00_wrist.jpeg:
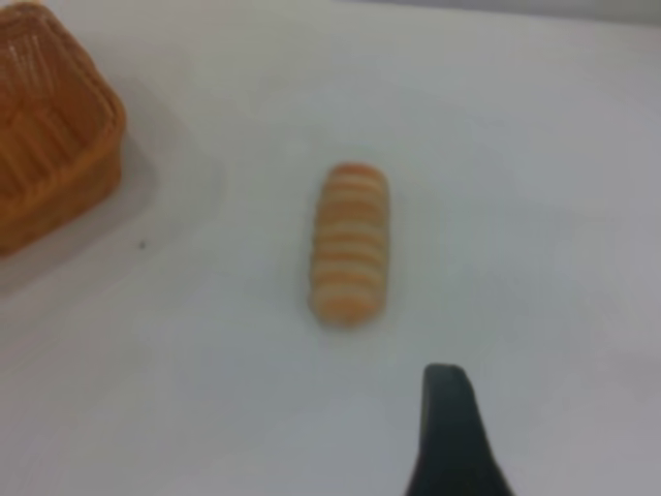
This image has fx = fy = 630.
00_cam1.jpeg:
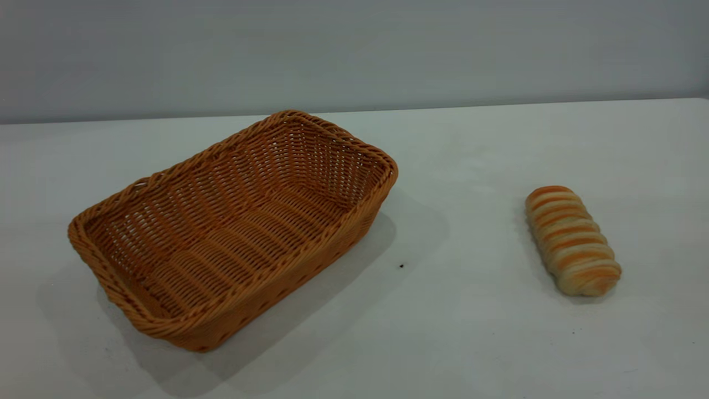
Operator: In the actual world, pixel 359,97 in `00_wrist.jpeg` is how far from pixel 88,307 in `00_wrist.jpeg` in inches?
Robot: about 12.9 inches
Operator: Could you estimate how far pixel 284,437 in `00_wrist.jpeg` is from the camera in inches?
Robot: about 18.4 inches
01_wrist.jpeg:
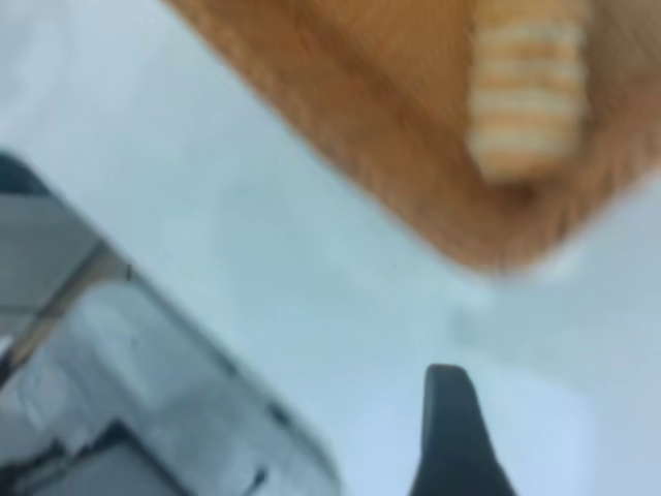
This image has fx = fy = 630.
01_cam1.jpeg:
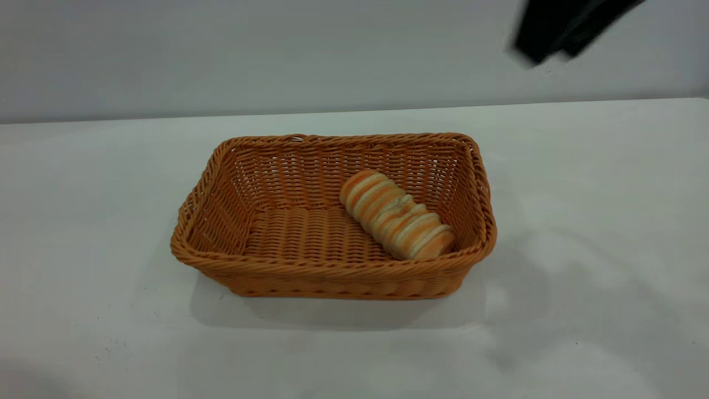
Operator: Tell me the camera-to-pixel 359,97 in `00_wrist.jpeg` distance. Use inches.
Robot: about 25.0 inches
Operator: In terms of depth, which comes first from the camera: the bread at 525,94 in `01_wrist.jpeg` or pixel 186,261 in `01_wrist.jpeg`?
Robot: the bread at 525,94 in `01_wrist.jpeg`
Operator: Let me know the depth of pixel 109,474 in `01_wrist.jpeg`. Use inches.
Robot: about 27.6 inches
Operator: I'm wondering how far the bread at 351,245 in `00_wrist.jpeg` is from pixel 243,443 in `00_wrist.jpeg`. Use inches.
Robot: about 6.8 inches
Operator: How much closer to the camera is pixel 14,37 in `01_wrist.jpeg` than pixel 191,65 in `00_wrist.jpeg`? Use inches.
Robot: 7.4 inches
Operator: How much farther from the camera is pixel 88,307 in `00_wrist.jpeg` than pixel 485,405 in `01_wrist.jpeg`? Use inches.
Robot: 5.0 inches
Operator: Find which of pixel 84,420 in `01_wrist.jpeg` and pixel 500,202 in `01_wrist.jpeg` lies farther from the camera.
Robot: pixel 84,420 in `01_wrist.jpeg`
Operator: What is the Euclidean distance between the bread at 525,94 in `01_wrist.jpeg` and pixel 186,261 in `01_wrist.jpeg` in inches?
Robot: about 9.9 inches
